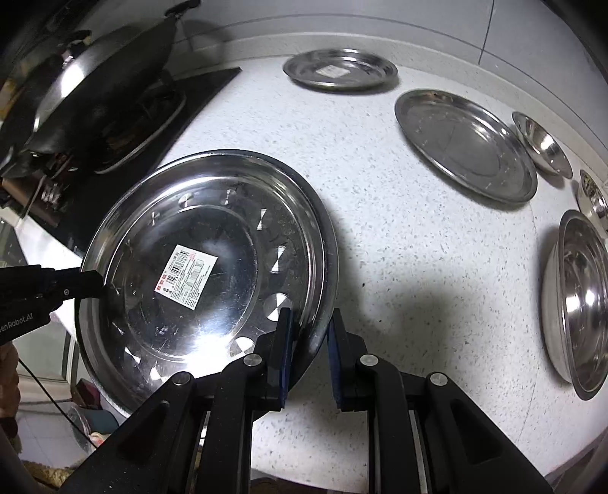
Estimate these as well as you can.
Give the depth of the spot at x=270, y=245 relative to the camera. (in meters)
0.15
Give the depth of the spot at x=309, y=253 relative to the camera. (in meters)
0.14
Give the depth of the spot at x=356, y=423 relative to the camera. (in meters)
0.11
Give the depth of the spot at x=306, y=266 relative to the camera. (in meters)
0.14
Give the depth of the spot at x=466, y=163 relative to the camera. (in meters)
0.18
